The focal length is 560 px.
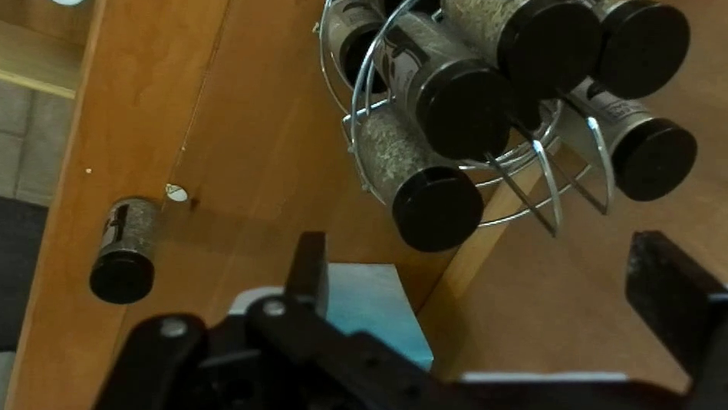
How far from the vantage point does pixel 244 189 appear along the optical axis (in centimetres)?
49.3

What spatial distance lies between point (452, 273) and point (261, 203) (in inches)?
8.48

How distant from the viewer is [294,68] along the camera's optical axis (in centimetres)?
44.0

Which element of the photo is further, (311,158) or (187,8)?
(311,158)

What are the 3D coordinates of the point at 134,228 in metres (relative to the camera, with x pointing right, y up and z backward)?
(-0.178, -0.018, -0.442)

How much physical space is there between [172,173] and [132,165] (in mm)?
32

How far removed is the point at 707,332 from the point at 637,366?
29.7 centimetres

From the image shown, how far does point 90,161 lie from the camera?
45.2 cm

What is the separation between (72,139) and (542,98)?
365mm

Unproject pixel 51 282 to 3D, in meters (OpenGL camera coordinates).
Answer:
(-0.277, -0.068, -0.510)

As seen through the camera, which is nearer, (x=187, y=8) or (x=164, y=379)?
(x=164, y=379)

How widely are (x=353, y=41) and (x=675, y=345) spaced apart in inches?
9.63

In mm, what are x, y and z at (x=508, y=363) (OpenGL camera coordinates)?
(126, -138, -495)

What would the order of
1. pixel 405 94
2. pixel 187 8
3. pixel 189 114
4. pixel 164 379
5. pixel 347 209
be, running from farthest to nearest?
pixel 347 209, pixel 189 114, pixel 187 8, pixel 405 94, pixel 164 379

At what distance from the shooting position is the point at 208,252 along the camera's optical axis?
0.523 meters

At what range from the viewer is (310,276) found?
129 mm

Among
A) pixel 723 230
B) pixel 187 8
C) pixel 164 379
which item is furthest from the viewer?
pixel 187 8

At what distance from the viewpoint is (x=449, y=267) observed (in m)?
0.596

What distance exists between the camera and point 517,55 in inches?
8.88

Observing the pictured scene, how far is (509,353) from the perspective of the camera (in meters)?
0.496

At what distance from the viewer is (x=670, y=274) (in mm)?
137

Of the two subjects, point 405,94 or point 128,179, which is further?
point 128,179

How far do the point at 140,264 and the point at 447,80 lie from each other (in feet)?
0.951
